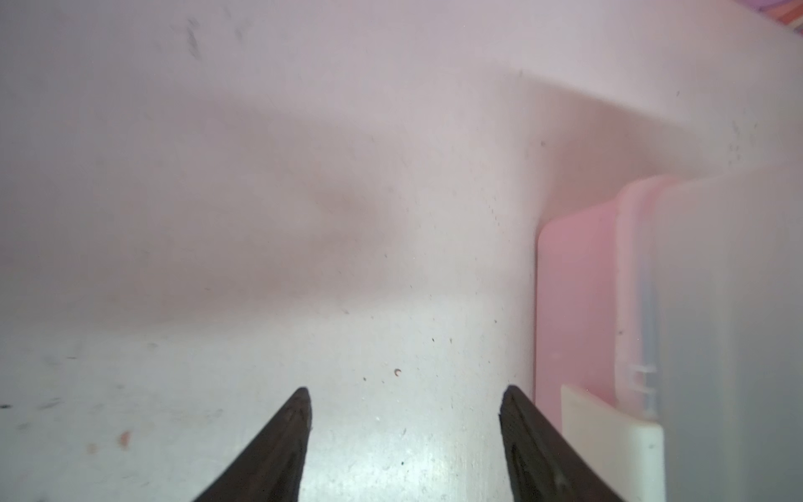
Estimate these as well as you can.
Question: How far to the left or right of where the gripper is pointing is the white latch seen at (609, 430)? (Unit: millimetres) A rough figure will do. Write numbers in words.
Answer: right: ninety-three millimetres

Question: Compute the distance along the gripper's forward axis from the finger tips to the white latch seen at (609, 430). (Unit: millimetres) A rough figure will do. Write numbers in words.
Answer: sixteen millimetres

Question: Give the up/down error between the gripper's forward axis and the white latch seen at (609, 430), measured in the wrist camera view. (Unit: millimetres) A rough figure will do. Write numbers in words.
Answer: down: thirty-nine millimetres

